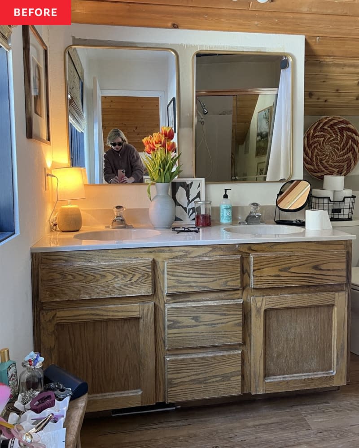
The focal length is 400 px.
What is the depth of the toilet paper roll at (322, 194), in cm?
258.0
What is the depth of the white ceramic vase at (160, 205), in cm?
211.3
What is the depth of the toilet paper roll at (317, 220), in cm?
199.5
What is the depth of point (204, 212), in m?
2.22
